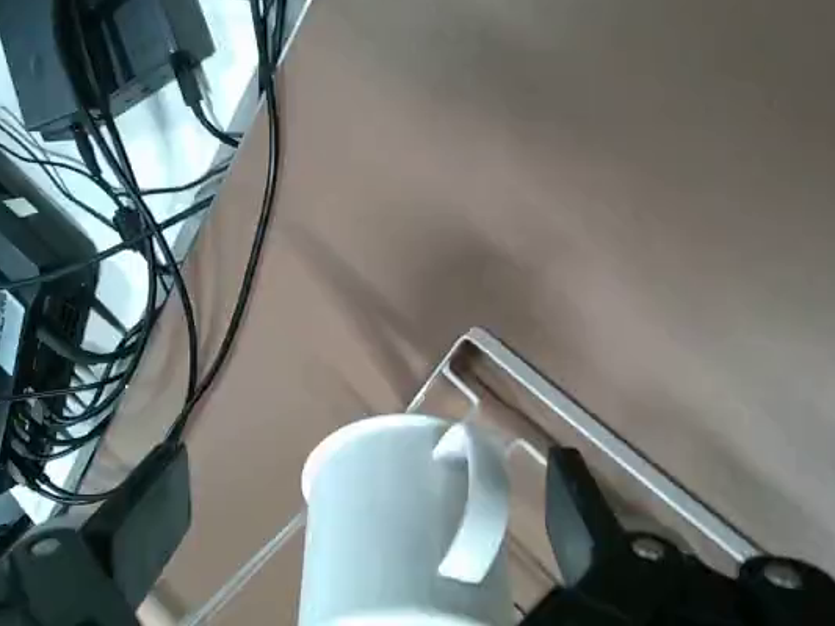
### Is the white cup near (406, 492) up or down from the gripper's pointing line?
down

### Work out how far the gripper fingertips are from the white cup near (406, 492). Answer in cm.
4.5 cm

